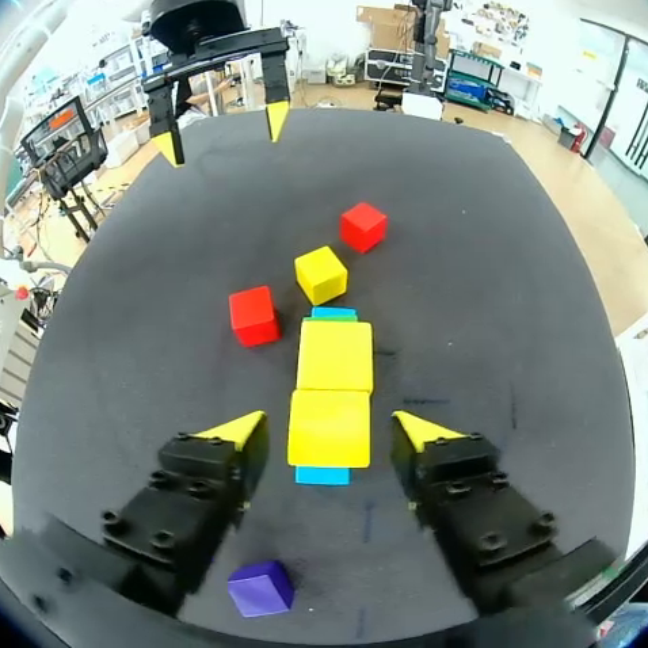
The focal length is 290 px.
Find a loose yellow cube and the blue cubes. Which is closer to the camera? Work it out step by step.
Loose yellow cube: pixel (319, 274), depth ≈ 21.1 cm
Blue cubes: pixel (321, 475), depth ≈ 14.3 cm
Comparison: 14.3 < 21.1
Closer: blue cubes
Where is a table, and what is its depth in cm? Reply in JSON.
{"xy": [492, 269], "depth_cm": 25.2}
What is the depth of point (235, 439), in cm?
8.1
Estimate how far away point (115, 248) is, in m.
0.270
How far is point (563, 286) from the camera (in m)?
0.243
